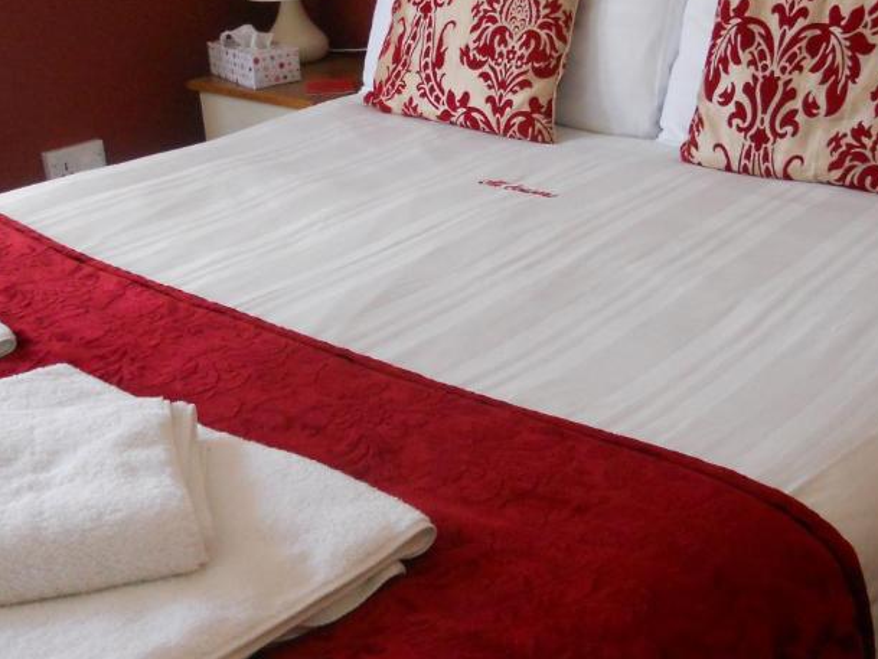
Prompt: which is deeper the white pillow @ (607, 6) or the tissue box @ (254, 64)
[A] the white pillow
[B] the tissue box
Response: B

